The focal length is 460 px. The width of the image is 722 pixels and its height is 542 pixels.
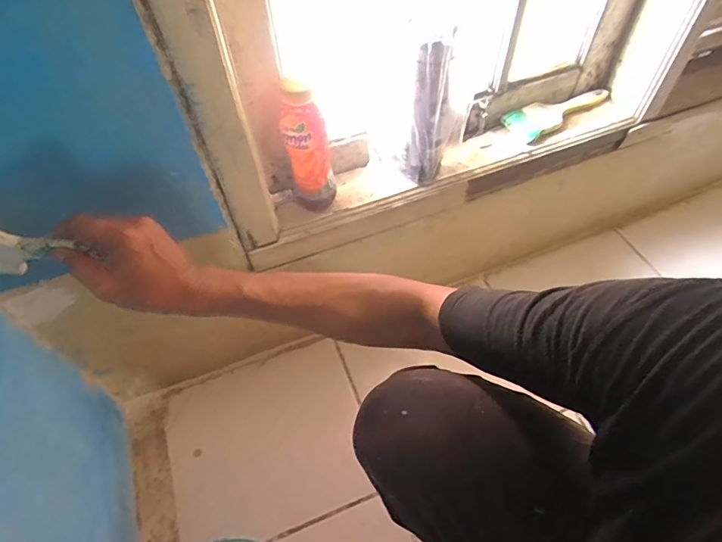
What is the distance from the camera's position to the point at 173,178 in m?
0.500

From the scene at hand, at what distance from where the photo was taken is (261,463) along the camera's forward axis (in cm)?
71.3

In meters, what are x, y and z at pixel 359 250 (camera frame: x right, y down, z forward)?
(-0.003, -0.032, 0.705)

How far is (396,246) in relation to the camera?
73.0 centimetres

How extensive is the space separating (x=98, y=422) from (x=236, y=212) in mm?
380

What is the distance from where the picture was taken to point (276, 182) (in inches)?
26.79

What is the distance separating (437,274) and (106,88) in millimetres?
577

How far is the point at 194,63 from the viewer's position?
414 mm

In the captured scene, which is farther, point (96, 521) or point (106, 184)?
point (96, 521)

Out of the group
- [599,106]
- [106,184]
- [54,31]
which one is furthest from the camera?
[599,106]

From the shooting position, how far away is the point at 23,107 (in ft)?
1.295

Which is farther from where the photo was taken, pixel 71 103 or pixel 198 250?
pixel 198 250

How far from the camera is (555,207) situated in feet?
2.741

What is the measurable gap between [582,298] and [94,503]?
628mm

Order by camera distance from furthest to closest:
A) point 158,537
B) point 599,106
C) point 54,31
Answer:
point 599,106 > point 158,537 > point 54,31

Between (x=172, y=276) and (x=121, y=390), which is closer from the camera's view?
(x=172, y=276)

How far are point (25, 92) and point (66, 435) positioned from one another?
0.414m

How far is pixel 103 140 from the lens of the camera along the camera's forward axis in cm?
44.0

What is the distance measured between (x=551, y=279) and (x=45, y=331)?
2.803ft

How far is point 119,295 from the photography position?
0.411 metres

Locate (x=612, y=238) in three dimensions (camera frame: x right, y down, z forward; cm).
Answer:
(49.1, -6.3, 89.2)

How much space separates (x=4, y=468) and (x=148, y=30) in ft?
1.451

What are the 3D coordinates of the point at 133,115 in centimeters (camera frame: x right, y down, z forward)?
(-21.7, -14.8, 43.6)
